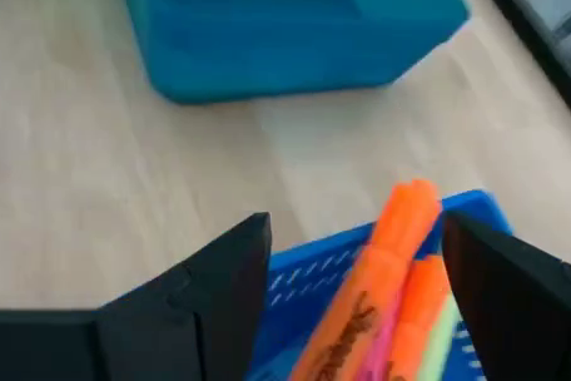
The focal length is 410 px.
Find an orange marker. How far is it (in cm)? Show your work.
Pixel: (338, 347)
Edges: (348, 274), (392, 299)
Apparent span = sqrt((392 - 348)**2 + (299 - 274)**2) = 51 px
Real span ~ 1.7 cm
Distance from the camera = focal length * real span / apparent span = 410 * 1.7 / 51 = 13.7 cm
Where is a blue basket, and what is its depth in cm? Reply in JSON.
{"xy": [309, 267], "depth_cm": 14.0}
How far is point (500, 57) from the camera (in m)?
0.364
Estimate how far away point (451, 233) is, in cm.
10.0
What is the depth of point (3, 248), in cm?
14.9
